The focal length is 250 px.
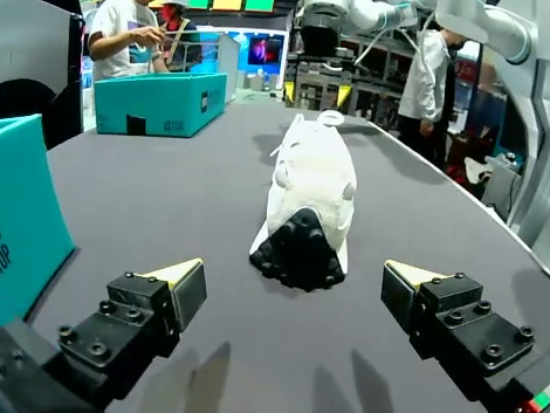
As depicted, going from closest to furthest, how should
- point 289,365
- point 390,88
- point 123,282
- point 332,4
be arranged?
point 123,282 → point 289,365 → point 332,4 → point 390,88

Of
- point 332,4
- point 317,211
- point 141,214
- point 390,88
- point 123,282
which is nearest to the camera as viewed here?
point 123,282

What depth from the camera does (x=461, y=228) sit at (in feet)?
0.985

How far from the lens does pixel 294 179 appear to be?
0.190 m

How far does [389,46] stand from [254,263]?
2.713 meters

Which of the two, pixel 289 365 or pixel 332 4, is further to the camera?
pixel 332 4

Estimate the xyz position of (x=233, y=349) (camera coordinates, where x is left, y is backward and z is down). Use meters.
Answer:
(0.032, -0.154, 0.102)

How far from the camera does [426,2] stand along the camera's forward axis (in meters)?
0.424

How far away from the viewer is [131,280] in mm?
72

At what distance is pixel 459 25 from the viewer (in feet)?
1.069

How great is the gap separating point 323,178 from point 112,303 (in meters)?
0.163

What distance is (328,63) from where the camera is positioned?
0.423m

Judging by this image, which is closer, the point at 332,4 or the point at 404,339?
the point at 404,339

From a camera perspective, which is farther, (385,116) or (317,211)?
(385,116)

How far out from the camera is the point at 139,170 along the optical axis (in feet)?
1.235

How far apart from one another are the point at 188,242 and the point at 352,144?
21.01 inches

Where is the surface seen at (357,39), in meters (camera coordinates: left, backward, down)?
(-0.796, -1.975, -1.673)

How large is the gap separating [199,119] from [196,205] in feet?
1.169

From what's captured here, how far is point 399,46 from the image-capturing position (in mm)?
1959

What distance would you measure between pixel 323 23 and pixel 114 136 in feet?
1.787

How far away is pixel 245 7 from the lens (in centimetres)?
418.8

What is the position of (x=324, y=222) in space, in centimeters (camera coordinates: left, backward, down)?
(-3.7, -18.3, 1.3)

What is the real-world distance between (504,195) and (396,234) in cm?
106.8
